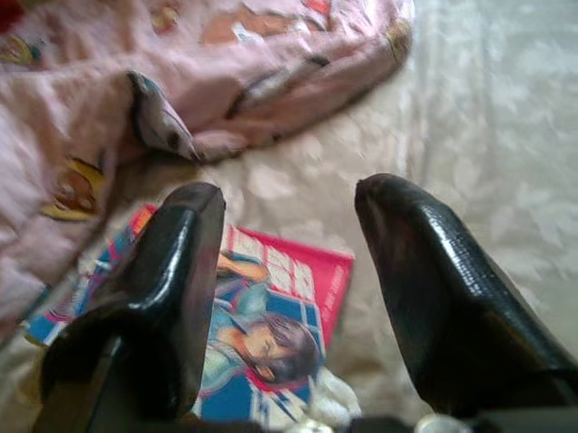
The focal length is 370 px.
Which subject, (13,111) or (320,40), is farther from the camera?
(320,40)

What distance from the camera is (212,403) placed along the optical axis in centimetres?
22.4

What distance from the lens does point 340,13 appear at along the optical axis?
1.815ft

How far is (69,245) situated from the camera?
12.59 inches

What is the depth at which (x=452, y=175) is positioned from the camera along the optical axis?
1.162 feet

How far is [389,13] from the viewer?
527 millimetres

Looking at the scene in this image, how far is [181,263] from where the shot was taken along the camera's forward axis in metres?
0.062

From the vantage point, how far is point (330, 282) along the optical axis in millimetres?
280

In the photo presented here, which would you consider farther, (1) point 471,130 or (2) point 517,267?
(1) point 471,130

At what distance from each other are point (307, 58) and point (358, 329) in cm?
30.6

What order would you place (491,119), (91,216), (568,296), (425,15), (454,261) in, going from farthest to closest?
(425,15) → (491,119) → (91,216) → (568,296) → (454,261)

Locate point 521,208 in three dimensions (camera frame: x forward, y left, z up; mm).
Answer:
(320, -204, 4)

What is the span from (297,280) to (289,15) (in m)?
0.487

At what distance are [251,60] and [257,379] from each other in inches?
13.08

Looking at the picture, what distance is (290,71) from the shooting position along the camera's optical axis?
0.408 m

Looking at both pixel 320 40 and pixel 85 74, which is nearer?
pixel 85 74

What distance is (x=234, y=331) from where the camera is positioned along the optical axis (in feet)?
0.840

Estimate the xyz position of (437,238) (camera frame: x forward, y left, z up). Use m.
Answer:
(0.065, -0.026, -0.005)

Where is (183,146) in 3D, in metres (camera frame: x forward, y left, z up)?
(0.374, 0.108, 0.068)

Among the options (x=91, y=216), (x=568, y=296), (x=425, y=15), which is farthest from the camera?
(x=425, y=15)

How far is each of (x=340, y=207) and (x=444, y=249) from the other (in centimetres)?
27.7

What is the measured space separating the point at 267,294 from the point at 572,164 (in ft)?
1.037

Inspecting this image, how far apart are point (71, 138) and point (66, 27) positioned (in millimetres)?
412
